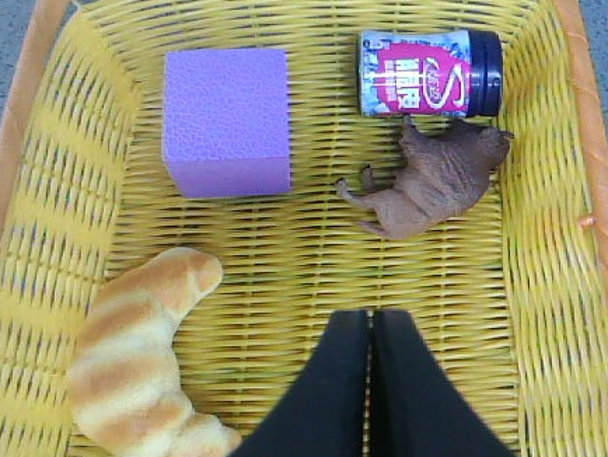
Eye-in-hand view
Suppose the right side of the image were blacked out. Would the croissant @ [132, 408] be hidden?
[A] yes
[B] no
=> [B] no
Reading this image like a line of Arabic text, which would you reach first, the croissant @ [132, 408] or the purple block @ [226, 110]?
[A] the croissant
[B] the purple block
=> [B] the purple block
